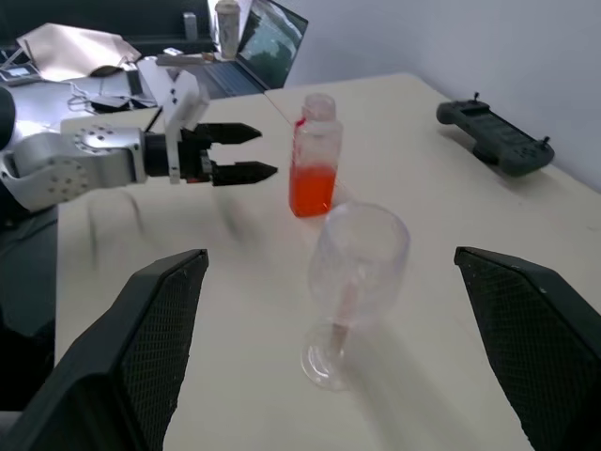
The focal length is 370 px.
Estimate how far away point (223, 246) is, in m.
0.452
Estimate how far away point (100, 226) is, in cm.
45.7
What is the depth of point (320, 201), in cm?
49.4
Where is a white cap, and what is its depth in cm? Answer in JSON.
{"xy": [320, 105], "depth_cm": 41.8}
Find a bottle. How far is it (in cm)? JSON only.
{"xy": [317, 132], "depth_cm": 42.8}
